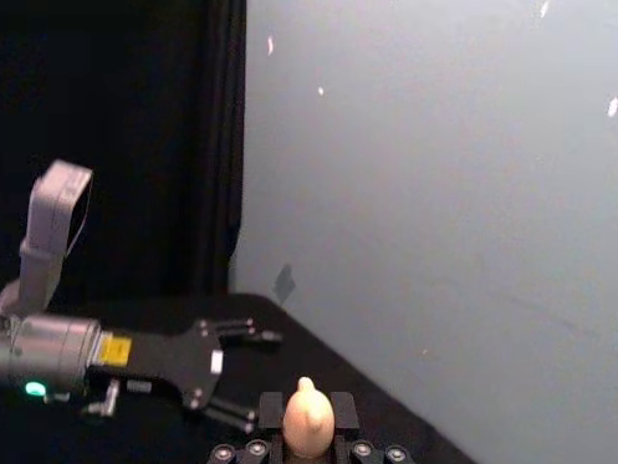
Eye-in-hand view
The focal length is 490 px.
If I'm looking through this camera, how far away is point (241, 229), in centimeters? 100.7 cm
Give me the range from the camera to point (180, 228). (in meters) 1.003 m
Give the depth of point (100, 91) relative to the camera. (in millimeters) 876 mm
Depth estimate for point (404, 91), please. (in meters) 0.596 m
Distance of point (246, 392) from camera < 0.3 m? No
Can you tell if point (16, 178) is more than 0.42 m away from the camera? Yes
